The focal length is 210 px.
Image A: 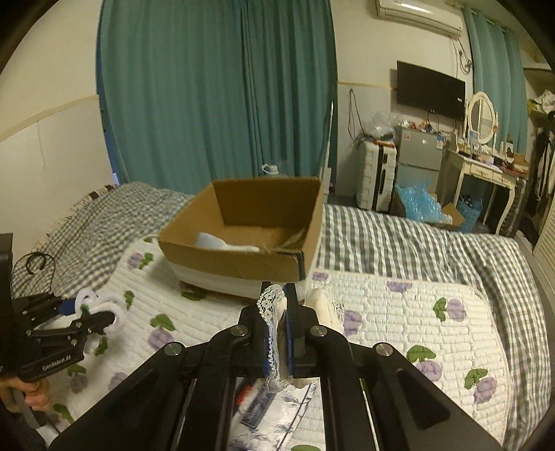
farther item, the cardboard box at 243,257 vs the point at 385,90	The point at 385,90
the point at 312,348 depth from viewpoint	2.7 inches
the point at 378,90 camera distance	57.9 inches
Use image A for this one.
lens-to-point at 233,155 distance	75.3 inches
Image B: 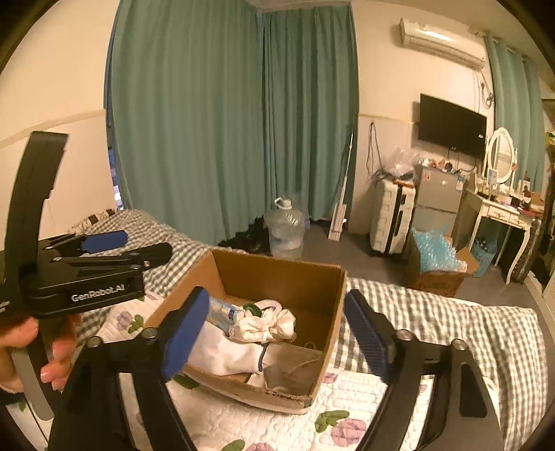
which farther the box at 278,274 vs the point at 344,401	The box at 278,274
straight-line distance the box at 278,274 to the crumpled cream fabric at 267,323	3.1 inches
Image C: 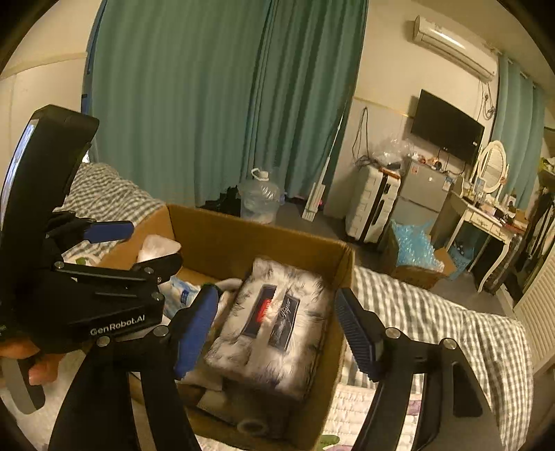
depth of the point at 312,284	8.0 inches
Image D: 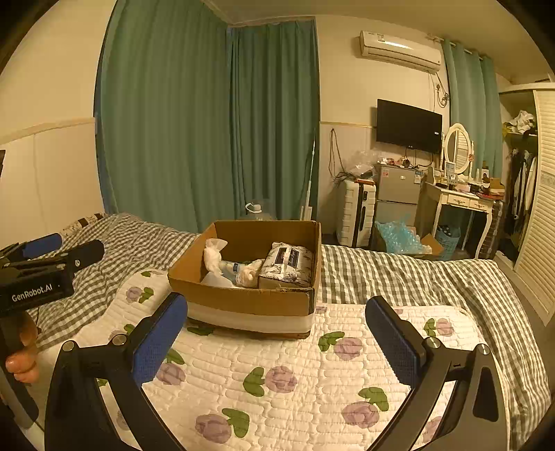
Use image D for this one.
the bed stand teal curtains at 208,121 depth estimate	64.6 inches
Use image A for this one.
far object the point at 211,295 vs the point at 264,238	The point at 264,238
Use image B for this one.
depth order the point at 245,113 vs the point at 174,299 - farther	The point at 245,113
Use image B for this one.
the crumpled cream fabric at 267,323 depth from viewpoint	10.9 inches
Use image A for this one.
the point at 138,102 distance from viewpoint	33.1 inches
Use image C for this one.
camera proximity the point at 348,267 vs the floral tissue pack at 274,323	The floral tissue pack at 274,323
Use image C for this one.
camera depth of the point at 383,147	56.7 inches
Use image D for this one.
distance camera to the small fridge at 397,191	62.1 inches
